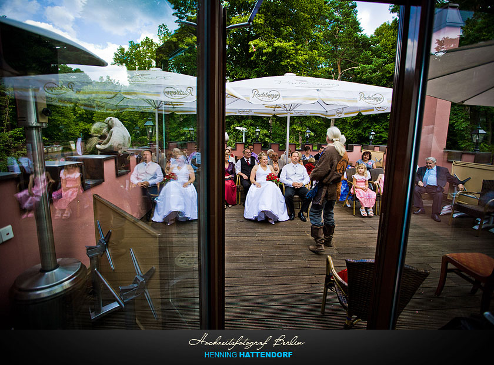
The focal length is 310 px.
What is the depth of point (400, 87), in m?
1.593
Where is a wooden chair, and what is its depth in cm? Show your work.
Pixel: (363, 287)
Edges: (323, 292), (424, 279)
Apparent size = √((424 − 323)² + (292 − 279)²) = 102 px
Actual size ≈ 65.7 cm
Distance = focal length × actual size / apparent size = 310 × 65.7 / 102 = 199.7 cm
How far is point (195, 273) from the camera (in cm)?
171.1
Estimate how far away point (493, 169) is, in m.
1.401
